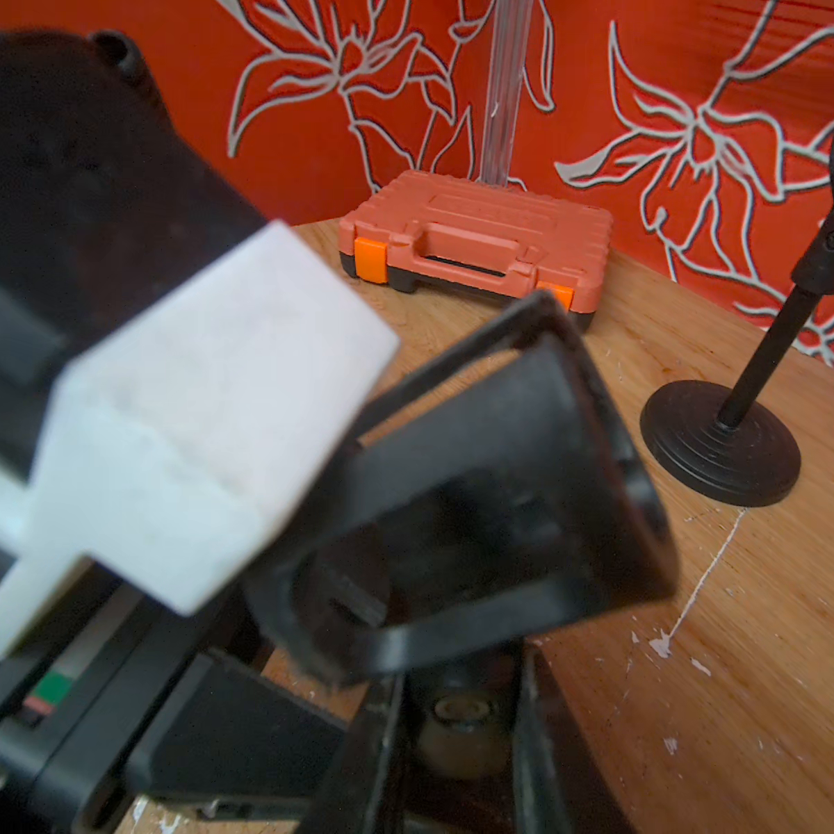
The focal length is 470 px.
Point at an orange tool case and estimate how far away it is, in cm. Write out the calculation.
Pixel: (493, 241)
Opposite edges: (343, 217), (604, 270)
Size in pixels = sqrt((604 - 343)**2 + (270 - 217)**2) = 266 px
Physical size ~ 26.6 cm
Distance = focal length * physical size / size in pixels = 470 * 26.6 / 266 = 47.0 cm
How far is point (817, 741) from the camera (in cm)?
22.6
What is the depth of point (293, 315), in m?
0.051
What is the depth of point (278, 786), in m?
0.086
